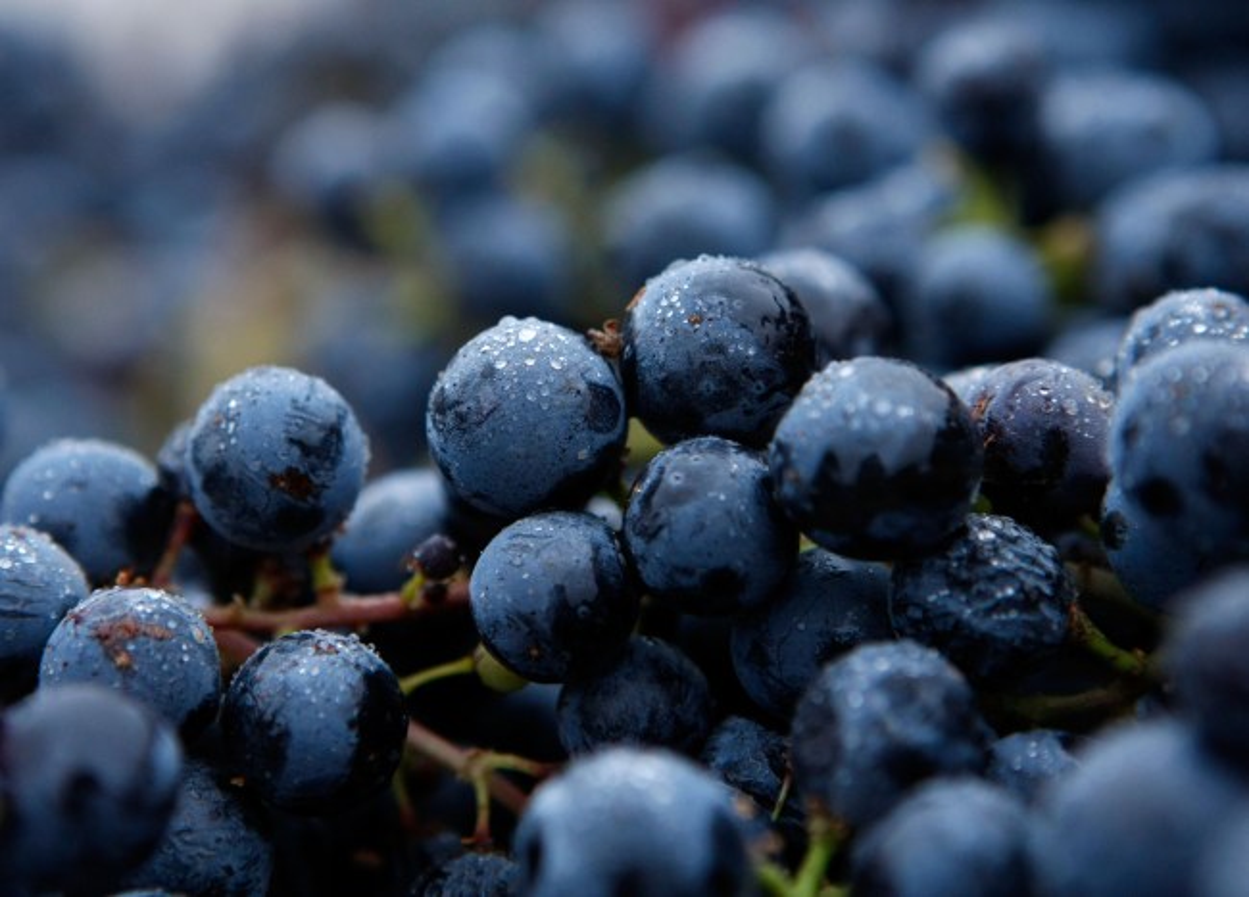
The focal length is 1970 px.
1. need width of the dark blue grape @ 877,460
0.5 in
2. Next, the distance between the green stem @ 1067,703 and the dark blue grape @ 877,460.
0.9 in
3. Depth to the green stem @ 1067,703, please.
5.1 in
